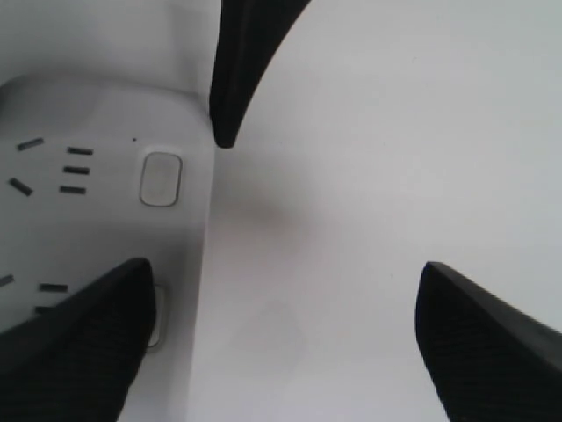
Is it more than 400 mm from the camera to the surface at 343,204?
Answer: no
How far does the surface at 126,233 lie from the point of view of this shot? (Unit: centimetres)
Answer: The surface at 126,233 sits about 13.5 cm away.
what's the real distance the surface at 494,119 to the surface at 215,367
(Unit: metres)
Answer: About 0.169 m apart.
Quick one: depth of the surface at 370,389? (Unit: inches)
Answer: Roughly 6.5 in.
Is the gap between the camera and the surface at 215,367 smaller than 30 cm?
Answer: yes
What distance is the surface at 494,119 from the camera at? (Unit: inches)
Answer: It's about 8.3 in away.
